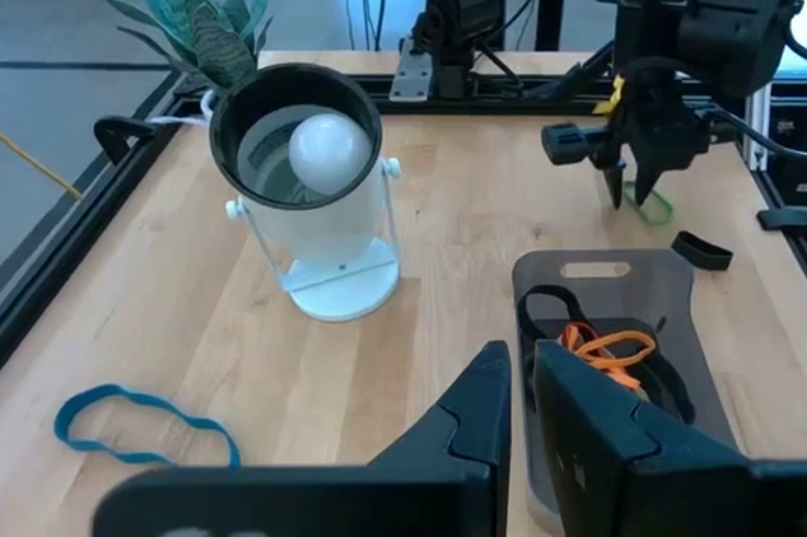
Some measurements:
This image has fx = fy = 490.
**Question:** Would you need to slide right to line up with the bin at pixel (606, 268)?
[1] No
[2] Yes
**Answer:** 2

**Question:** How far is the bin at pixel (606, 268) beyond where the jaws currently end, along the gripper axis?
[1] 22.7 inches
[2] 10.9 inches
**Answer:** 2

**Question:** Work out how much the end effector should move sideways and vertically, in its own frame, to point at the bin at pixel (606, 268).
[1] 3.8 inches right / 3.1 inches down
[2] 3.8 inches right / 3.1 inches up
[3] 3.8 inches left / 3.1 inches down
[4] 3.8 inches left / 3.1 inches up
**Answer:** 1

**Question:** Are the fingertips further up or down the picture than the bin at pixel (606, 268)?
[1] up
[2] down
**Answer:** 2

